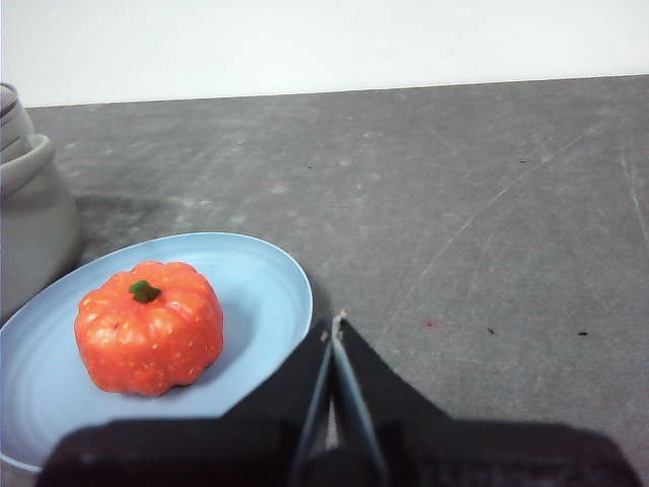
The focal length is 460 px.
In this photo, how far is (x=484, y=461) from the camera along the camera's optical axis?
5.3 centimetres

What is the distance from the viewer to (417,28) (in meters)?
0.682

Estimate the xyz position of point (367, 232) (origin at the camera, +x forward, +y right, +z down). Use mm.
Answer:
(390, 30, -8)

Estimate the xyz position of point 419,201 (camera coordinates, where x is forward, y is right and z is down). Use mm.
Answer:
(425, 80, -38)

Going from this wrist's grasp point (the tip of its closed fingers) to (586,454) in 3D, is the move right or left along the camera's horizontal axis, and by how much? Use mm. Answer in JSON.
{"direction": "right", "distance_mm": 30}

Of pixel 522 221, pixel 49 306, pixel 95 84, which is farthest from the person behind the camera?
pixel 95 84

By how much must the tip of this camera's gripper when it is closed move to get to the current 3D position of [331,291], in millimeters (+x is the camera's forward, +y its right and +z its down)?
(198, -1, 10)

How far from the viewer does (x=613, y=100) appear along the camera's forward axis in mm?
582

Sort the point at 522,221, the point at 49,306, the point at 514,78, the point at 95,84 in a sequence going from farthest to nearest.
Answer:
the point at 95,84 → the point at 514,78 → the point at 522,221 → the point at 49,306

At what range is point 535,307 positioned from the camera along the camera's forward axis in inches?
11.68

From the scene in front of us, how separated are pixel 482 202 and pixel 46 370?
1.170 feet

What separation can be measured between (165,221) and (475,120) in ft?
1.279

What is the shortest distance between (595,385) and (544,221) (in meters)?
0.164

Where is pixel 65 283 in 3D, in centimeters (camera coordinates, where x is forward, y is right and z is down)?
(33.1, -19.2, 3.0)

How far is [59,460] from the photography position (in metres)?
0.052

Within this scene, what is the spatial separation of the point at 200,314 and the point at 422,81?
1.949 ft

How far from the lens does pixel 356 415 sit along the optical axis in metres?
0.088

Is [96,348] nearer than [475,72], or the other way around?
[96,348]

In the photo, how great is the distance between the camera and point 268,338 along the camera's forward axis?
295 millimetres

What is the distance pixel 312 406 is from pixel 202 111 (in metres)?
0.715

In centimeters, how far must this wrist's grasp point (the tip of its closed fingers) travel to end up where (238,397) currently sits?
15.0

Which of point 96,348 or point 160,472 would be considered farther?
point 96,348

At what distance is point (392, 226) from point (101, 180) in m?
0.361

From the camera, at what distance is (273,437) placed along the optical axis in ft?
0.180

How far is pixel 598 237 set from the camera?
35.0 centimetres

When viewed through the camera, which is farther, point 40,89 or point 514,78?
point 40,89

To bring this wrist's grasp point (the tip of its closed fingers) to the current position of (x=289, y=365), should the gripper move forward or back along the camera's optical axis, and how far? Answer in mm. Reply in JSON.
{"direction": "back", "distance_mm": 36}
